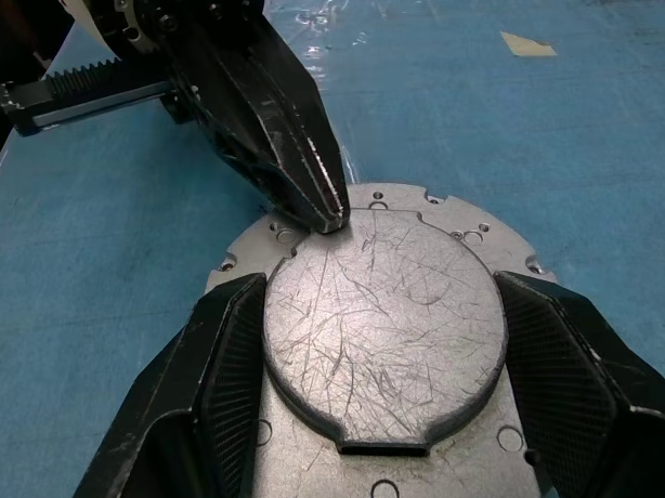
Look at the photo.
depth order the surface at x=506, y=460 vs the surface at x=251, y=8 - farther	the surface at x=251, y=8
distance from camera to the surface at x=653, y=372	2.5 inches
the lid at x=382, y=323 compared to the surface at x=67, y=43, nearer	the lid at x=382, y=323
